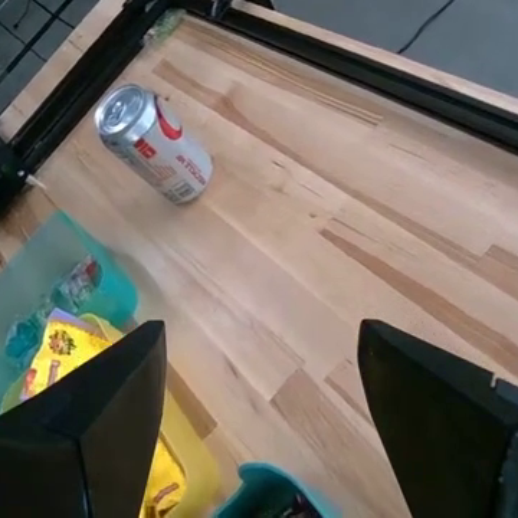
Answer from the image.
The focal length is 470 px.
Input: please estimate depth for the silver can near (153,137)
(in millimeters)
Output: 413 mm.
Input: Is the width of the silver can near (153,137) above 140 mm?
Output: no
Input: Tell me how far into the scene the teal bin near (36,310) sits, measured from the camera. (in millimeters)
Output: The depth is 525 mm.
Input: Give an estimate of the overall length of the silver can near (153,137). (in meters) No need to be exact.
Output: It's about 0.13 m long.
